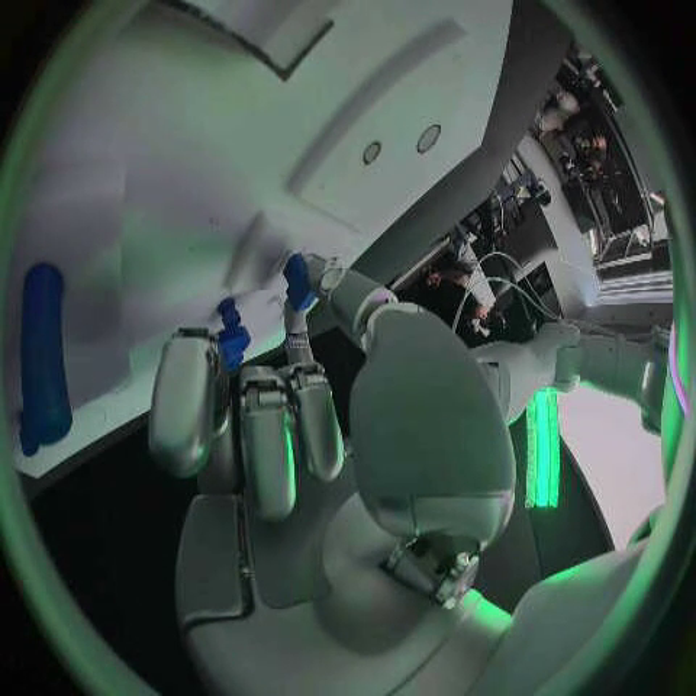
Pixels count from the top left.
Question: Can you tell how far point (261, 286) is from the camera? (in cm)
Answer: 13.8 cm

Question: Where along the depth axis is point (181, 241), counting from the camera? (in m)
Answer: 0.068 m

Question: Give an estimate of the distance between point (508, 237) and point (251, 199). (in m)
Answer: 1.414 m

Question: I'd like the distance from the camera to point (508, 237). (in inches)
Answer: 34.4 in

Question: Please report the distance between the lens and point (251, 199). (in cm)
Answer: 8.0 cm

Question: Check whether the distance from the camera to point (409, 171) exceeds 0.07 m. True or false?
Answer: True

